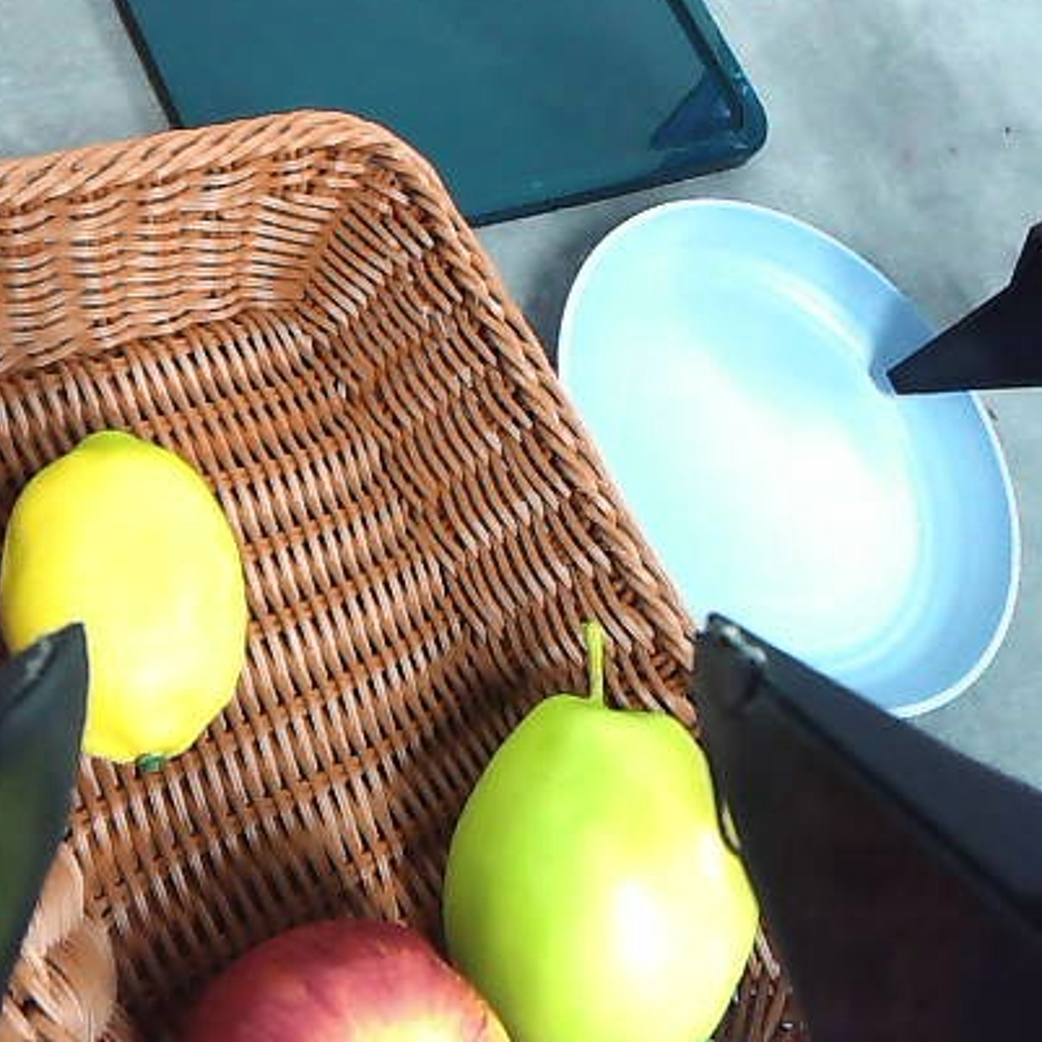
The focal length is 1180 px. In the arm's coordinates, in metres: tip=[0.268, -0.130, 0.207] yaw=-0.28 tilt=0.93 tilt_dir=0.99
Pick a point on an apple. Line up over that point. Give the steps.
Apple: pixel (339, 983)
Spot straight below the gripper: (109, 891)
Gap right in the picture ≈ 0.042 m
Gap up in the picture ≈ -0.023 m
Picture right, in the arm's axes = (cos(yaw), sin(yaw)) = (cos(-0.28), sin(-0.28)) = (0.961, -0.276)
Picture up, in the arm's axes = (-sin(yaw), cos(yaw)) = (0.276, 0.961)
Move = gap right × picture right + gap up × picture up = 0.042 × (0.961, -0.276) + (-0.023) × (0.276, 0.961) = (0.034, -0.034) m
New position = tip + move = (0.268, -0.130) + (0.034, -0.034) = (0.302, -0.164) m
Length of the move = √(0.034² + (-0.034)²) = 0.048 m
Lined up before the move (within 0.02 m)? 0.048 ≥ 0.02, so no
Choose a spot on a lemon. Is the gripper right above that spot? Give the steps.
Lemon: pixel (126, 593)
Spot straight below the gripper: (109, 891)
Gap right in the picture ≈ -0.012 m
Gap up in the picture ≈ 0.054 m
Picture right, in the arm's axes = (cos(yaw), sin(yaw)) = (cos(-0.28), sin(-0.28)) = (0.961, -0.276)
Picture up, in the arm's axes = (-sin(yaw), cos(yaw)) = (0.276, 0.961)
Move = gap right × picture right + gap up × picture up = -0.012 × (0.961, -0.276) + 0.054 × (0.276, 0.961) = (0.003, 0.055) m
New position = tip + move = (0.268, -0.130) + (0.003, 0.055) = (0.271, -0.075) m
Length of the move = √(0.003² + 0.055²) = 0.055 m
Lined up (within 0.02 m)? 0.055 ≥ 0.02, so no
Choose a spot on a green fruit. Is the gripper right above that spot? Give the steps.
Green fruit: pixel (601, 876)
Spot straight below the gripper: (109, 891)
Gap right in the picture ≈ 0.097 m
Gap up in the picture ≈ -0.001 m
Picture right, in the arm's axes = (cos(yaw), sin(yaw)) = (cos(-0.28), sin(-0.28)) = (0.961, -0.276)
Picture up, in the arm's axes = (-sin(yaw), cos(yaw)) = (0.276, 0.961)
Move = gap right × picture right + gap up × picture up = 0.097 × (0.961, -0.276) + (-0.001) × (0.276, 0.961) = (0.093, -0.028) m
New position = tip + move = (0.268, -0.130) + (0.093, -0.028) = (0.361, -0.158) m
Length of the move = √(0.093² + (-0.028)²) = 0.097 m
Lined up (within 0.02 m)? 0.097 ≥ 0.02, so no
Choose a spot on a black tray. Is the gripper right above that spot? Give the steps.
Black tray: pixel (414, 14)
Spot straight below the gripper: (109, 891)
Gap right in the picture ≈ 0.080 m
Gap up in the picture ≈ 0.328 m
Picture right, in the arm's axes = (cos(yaw), sin(yaw)) = (cos(-0.28), sin(-0.28)) = (0.961, -0.276)
Picture up, in the arm's axes = (-sin(yaw), cos(yaw)) = (0.276, 0.961)
Move = gap right × picture right + gap up × picture up = 0.080 × (0.961, -0.276) + 0.328 × (0.276, 0.961) = (0.167, 0.293) m
New position = tip + move = (0.268, -0.130) + (0.167, 0.293) = (0.435, 0.163) m
Length of the move = √(0.167² + 0.293²) = 0.337 m
Lined up (within 0.02 m)? 0.337 ≥ 0.02, so no
